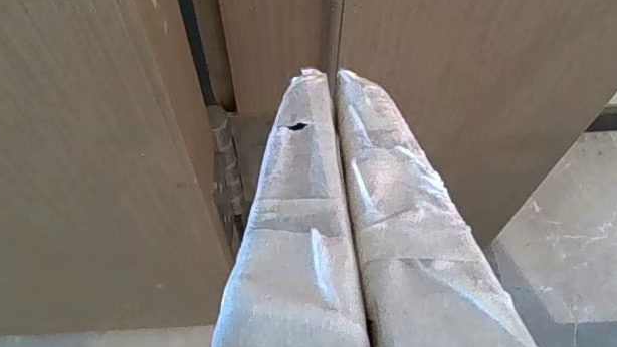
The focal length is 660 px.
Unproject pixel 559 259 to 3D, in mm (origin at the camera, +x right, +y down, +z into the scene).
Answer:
(271, 92, 734)

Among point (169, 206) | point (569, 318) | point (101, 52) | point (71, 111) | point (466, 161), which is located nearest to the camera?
point (101, 52)

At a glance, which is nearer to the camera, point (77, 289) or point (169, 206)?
point (169, 206)

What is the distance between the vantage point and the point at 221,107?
419mm

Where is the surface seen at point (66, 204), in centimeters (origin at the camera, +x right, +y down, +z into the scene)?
(-13.3, 1.7, 35.7)

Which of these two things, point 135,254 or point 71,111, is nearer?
point 71,111

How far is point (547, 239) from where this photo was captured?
74.4 cm

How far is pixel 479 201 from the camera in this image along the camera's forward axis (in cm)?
56.8

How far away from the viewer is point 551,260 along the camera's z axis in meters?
0.734

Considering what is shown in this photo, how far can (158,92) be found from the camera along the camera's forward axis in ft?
0.840

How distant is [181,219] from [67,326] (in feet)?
1.110

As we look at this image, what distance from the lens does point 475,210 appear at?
59.0 centimetres

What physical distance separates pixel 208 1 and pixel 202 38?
0.031 m

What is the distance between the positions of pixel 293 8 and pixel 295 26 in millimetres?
16

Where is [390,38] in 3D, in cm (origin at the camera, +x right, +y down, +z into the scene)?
(4.1, -6.8, 33.0)

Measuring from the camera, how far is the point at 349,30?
0.322 metres

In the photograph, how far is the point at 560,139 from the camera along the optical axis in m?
0.461

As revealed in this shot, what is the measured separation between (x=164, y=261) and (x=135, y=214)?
0.096 meters

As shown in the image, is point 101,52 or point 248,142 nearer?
point 101,52

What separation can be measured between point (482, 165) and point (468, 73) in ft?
0.469

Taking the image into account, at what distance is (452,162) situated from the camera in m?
0.485

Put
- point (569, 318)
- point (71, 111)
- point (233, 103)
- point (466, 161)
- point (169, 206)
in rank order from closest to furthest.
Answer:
point (71, 111) < point (169, 206) < point (233, 103) < point (466, 161) < point (569, 318)

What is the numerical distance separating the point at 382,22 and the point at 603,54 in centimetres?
13.3
